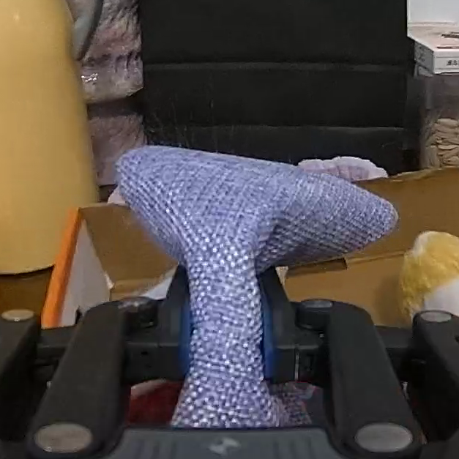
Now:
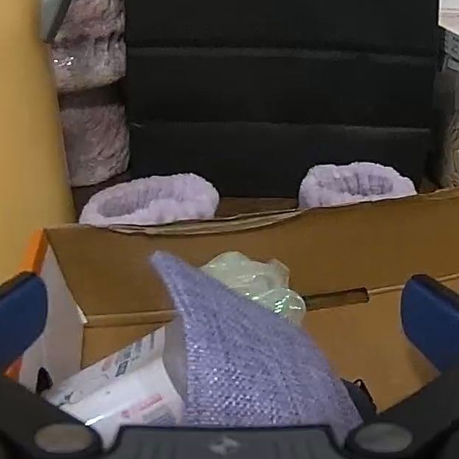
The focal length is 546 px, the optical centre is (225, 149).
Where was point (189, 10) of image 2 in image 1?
[195, 32]
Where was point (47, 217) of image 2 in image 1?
[79, 205]
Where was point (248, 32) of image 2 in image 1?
[245, 49]
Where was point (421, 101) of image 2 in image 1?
[396, 104]
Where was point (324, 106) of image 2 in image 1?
[312, 111]
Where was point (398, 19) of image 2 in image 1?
[373, 34]
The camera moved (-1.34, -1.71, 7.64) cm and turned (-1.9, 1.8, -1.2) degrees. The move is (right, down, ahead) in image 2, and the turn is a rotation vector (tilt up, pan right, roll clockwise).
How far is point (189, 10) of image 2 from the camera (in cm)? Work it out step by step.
In image 1: (195, 32)
Lens distortion: small
Without the rotation = (195, 32) rotated by (1.9, -1.8, 1.2) degrees = (180, 12)
Parallax in x = 180 − 189 = -9 px, too small to triangulate
Estimated depth ≈ 42.6 cm
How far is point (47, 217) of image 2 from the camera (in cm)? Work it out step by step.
In image 1: (79, 205)
Lens distortion: too large to triangulate
Estimated depth ≈ 35.0 cm
